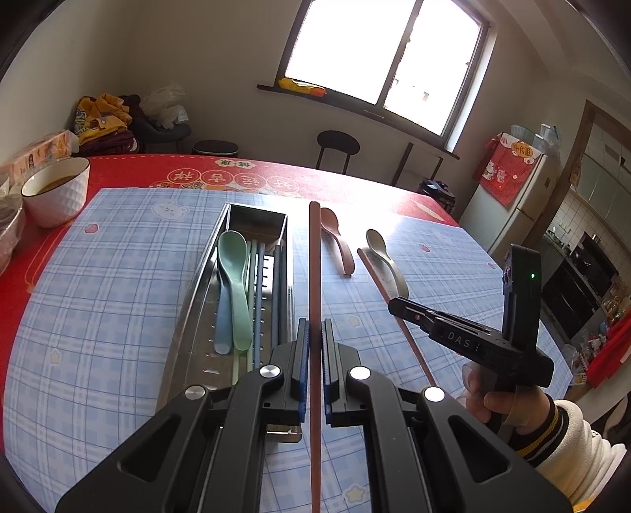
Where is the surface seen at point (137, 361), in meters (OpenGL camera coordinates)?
(-0.154, -0.087, -0.159)

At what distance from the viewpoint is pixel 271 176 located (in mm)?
531

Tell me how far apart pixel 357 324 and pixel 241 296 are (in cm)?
13.5

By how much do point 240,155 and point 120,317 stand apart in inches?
47.99

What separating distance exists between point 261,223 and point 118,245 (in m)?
0.209

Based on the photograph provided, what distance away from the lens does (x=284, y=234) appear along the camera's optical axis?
1.032 feet

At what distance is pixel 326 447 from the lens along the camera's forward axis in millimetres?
156

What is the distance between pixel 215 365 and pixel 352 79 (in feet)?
5.269

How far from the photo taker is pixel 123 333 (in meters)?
0.171

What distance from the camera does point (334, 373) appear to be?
0.082m

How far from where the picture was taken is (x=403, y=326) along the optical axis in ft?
0.879

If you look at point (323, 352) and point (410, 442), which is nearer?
point (410, 442)

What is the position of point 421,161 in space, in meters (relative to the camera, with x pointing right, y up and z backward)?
(0.786, 0.735, -1.538)

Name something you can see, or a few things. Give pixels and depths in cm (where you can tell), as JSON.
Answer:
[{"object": "pink chopstick", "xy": [314, 276]}, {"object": "blue checked cloth", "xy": [99, 296]}, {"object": "green spoon", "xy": [235, 276], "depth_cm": 24.4}]

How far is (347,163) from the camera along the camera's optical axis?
4.293 feet

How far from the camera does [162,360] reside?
0.171 meters

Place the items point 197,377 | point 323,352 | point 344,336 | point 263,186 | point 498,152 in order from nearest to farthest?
1. point 323,352
2. point 197,377
3. point 344,336
4. point 263,186
5. point 498,152

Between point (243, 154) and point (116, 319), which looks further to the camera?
point (243, 154)
